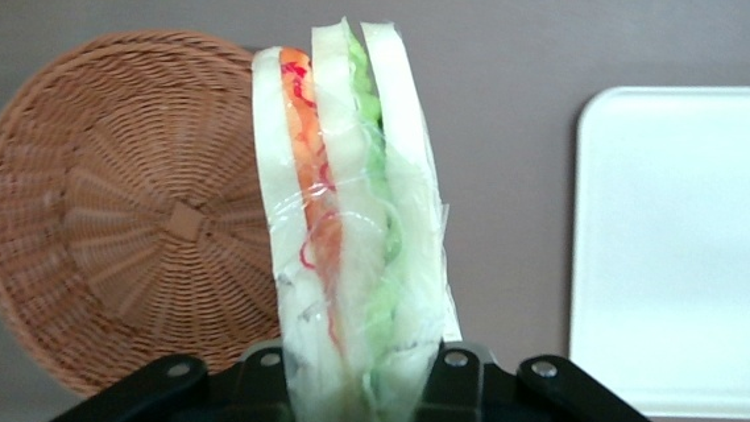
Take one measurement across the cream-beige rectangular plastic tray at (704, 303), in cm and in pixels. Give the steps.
Physical span ≈ 26.7 cm
Opposite edges: (702, 89), (702, 416)
Span in pixels = 416 - 89 = 327 px
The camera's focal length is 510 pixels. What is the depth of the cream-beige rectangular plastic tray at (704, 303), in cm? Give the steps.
Depth = focal length · physical span / span in pixels = 510 · 26.7 / 327 = 41.6 cm
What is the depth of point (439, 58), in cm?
40.1
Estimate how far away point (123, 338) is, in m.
0.417
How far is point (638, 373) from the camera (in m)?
0.416
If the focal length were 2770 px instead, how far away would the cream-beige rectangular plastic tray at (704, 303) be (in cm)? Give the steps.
Depth = focal length · physical span / span in pixels = 2770 · 26.7 / 327 = 226.2 cm
